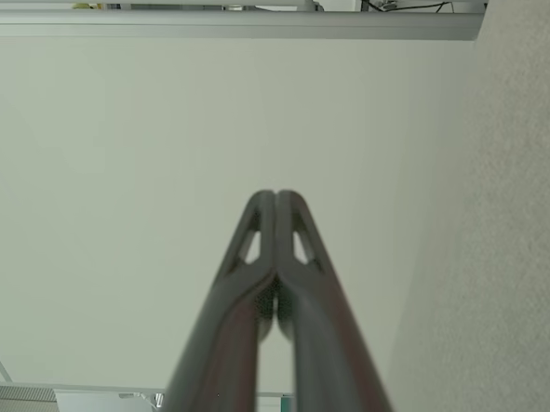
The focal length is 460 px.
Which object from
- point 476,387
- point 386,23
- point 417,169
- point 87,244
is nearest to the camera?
point 476,387

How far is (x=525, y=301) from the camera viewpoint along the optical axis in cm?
24.9

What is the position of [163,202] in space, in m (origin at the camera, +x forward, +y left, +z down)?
(0.854, 0.207, -0.008)

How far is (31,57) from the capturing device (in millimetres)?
681

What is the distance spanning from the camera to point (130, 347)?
1.153 meters

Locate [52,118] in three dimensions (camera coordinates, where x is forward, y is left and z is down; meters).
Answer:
(0.750, 0.368, -0.146)

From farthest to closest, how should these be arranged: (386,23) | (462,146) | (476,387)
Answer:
(386,23), (462,146), (476,387)

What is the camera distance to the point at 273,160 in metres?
0.780

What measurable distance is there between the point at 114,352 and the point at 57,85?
733 mm

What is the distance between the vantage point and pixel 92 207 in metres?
0.871

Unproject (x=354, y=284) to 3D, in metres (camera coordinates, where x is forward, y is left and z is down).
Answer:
(0.955, -0.165, 0.161)

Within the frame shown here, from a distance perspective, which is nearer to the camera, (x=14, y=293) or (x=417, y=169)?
(x=417, y=169)

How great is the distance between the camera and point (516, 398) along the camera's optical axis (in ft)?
0.848

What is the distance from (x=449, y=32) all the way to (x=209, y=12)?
341 millimetres

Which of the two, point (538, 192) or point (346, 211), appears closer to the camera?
point (538, 192)

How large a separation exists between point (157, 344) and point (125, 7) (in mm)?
805

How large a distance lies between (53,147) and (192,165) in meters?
0.241

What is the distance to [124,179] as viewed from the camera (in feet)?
2.700

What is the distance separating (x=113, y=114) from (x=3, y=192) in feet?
0.985

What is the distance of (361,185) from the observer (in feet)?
2.638

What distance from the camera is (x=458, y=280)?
0.356m

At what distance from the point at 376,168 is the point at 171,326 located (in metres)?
0.631

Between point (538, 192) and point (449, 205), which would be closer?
point (538, 192)
